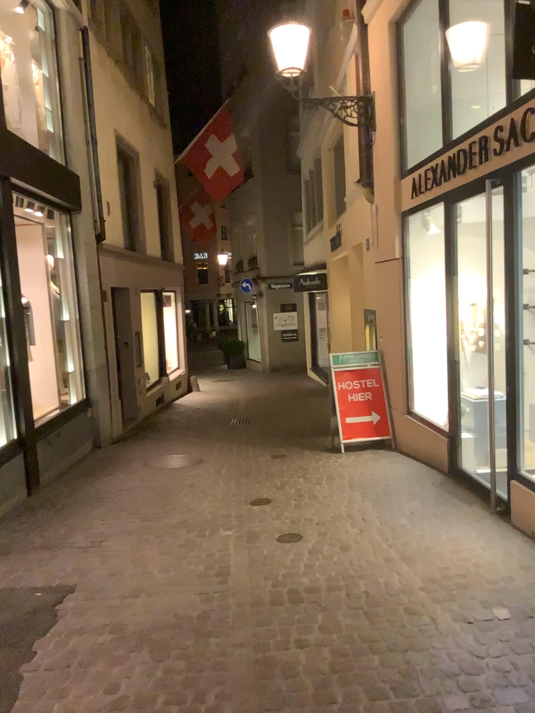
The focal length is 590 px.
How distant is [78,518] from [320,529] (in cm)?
202

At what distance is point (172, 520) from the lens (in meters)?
4.74

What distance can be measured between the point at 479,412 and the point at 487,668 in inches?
87.0

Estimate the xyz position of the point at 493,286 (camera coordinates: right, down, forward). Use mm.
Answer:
(1599, -436, 4172)

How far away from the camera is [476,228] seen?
435 cm

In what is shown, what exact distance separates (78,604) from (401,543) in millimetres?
2074

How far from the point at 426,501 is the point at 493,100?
10.0 ft

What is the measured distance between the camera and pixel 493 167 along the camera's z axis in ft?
13.8

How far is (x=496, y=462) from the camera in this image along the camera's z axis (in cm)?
427

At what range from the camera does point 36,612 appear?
3.23 m

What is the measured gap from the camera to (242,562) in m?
3.84

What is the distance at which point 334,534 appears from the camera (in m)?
4.23

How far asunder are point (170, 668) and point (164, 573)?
103 cm

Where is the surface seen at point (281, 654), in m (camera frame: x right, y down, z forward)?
(0.07, 1.43, 2.77)

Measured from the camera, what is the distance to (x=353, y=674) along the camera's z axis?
258cm

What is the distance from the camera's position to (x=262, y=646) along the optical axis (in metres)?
2.85

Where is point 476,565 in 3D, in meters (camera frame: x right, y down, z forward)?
(1.26, 1.30, 3.56)
